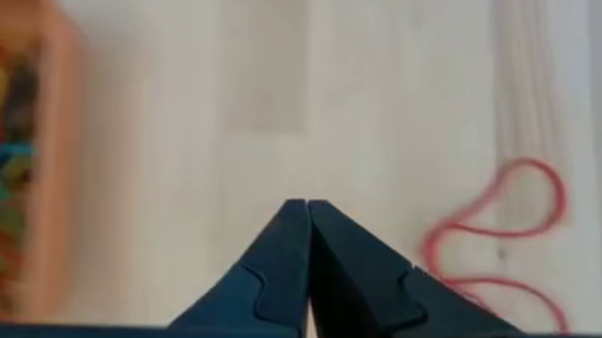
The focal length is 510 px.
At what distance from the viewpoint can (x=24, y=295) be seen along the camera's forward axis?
0.25 m

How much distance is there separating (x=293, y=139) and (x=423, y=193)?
0.07 m

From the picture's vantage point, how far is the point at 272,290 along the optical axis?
0.222 ft

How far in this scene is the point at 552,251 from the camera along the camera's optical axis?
10.07 inches

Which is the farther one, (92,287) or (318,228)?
(92,287)

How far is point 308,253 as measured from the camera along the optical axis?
81mm

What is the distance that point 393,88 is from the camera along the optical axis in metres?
0.26

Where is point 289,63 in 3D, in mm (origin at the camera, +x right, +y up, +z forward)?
(-7, 56, 264)

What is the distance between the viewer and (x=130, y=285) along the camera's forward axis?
0.26m

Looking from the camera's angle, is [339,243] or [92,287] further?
[92,287]

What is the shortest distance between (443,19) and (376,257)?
21.4 cm

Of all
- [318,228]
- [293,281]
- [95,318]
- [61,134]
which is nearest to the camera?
[293,281]

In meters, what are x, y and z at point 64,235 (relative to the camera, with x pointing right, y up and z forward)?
(-0.123, -0.035, 0.253)

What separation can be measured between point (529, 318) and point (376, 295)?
216 mm

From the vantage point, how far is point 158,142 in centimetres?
26.2

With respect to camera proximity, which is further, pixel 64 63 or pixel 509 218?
pixel 509 218

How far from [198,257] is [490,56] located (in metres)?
0.18

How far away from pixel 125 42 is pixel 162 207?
93 mm

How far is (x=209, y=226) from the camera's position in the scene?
0.26 m

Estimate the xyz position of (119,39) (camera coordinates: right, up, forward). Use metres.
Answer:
(-0.100, 0.072, 0.266)

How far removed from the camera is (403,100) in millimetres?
262

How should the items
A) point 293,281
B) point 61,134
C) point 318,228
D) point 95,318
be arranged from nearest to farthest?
1. point 293,281
2. point 318,228
3. point 61,134
4. point 95,318

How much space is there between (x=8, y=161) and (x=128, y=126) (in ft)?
0.20
